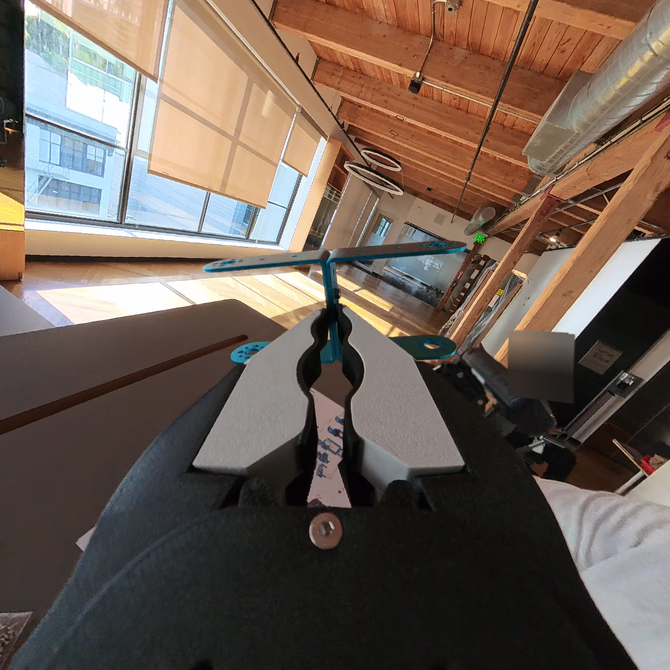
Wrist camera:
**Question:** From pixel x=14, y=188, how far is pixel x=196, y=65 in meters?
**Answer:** 2.25 m.

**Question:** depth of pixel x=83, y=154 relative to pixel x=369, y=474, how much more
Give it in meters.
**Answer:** 2.68 m.

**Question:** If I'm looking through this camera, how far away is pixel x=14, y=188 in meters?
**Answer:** 1.99 m.

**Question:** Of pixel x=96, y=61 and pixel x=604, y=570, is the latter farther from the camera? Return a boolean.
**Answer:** False

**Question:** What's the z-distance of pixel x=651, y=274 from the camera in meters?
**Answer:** 3.67 m.

